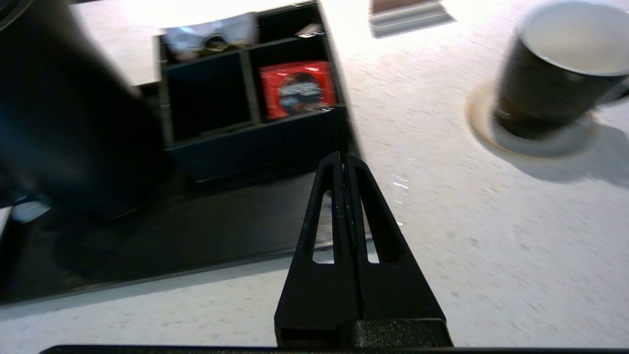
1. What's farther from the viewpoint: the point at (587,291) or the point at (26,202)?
point at (26,202)
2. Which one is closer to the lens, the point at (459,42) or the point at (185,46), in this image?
point at (185,46)
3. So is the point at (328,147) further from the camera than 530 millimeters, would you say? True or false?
false
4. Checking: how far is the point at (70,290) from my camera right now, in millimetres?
284
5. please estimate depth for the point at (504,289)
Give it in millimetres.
254
